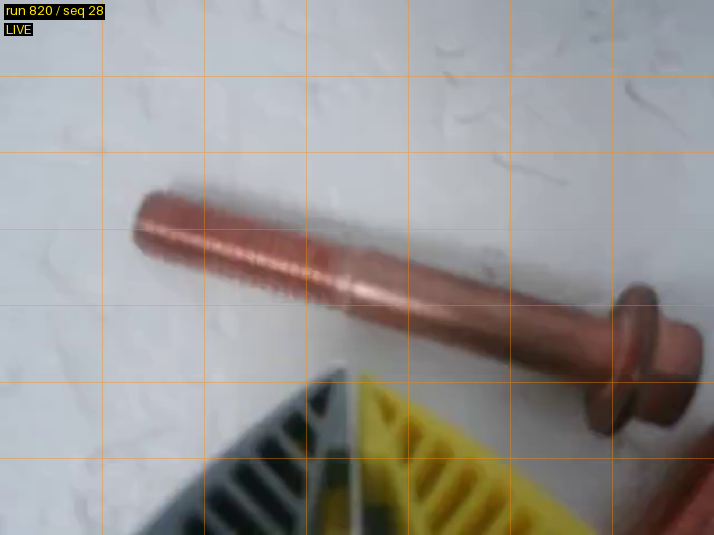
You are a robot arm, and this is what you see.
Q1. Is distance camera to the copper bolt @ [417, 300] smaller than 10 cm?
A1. no

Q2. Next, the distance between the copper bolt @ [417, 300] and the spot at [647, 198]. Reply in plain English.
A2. Estimated: 7.4 cm.

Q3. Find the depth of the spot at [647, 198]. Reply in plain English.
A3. I'd estimate 14.1 cm.

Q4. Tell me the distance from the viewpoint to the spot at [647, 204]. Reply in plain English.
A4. It's roughly 14.1 cm from the lens.

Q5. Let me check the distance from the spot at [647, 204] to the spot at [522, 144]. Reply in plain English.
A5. The distance is about 3.8 cm.

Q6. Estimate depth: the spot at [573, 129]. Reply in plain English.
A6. Looks like 14.2 cm.

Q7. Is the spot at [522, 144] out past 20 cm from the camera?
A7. no

